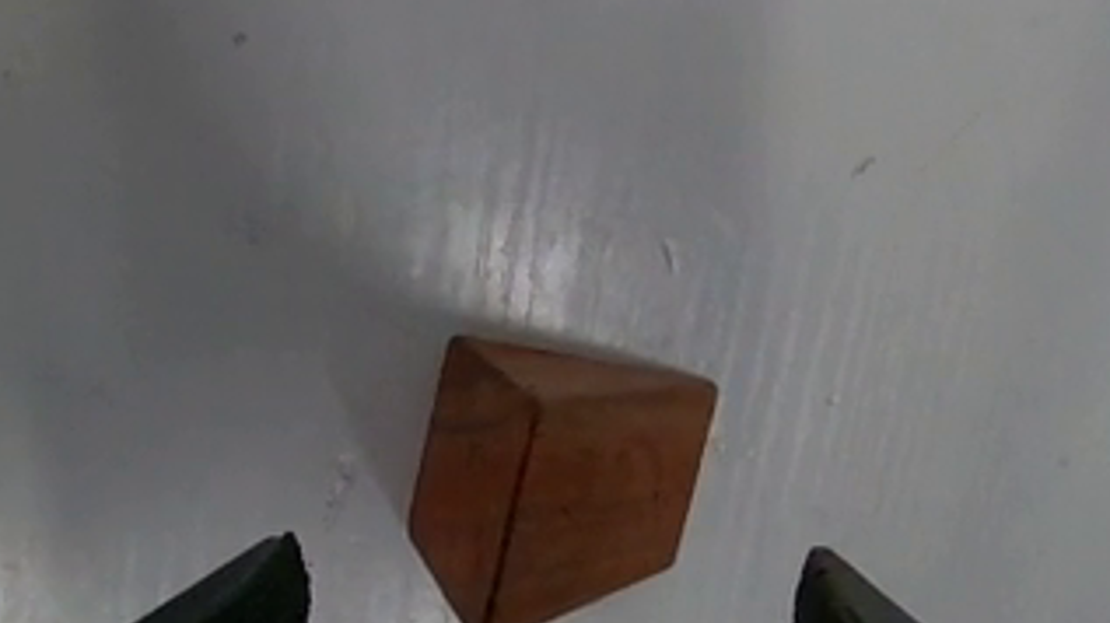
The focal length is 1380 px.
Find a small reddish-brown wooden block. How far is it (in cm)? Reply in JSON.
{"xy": [558, 456], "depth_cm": 16.3}
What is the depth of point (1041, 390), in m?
0.223
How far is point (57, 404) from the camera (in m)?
0.172
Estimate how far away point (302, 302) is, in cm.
17.9
